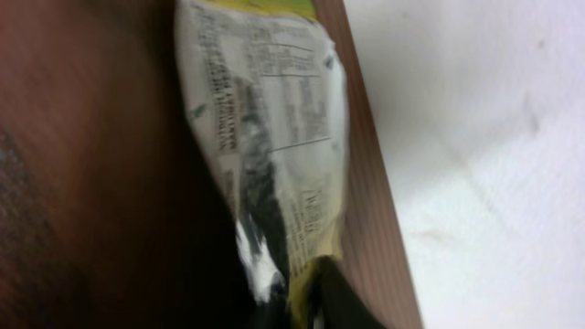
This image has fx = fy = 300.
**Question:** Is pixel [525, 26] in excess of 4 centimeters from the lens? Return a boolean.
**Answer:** True

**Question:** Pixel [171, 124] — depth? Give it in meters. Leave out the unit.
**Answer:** 0.074

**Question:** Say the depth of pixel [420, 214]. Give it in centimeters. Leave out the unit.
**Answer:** 15.4

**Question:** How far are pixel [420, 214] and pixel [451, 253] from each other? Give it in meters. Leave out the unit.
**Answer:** 0.026

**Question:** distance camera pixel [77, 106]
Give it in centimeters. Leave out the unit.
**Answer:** 6.2

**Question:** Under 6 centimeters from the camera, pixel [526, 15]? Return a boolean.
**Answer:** False

